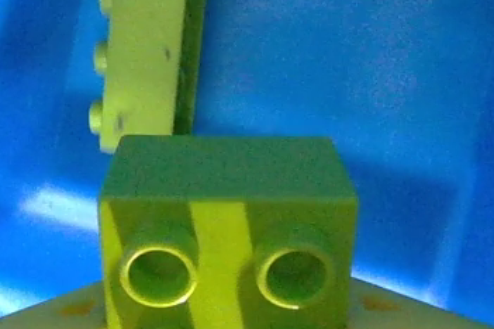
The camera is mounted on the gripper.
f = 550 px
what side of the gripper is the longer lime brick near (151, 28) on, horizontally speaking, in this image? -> left
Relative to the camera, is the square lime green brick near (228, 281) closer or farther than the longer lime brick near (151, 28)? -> closer
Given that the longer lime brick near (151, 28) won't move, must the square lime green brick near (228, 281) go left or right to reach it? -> left
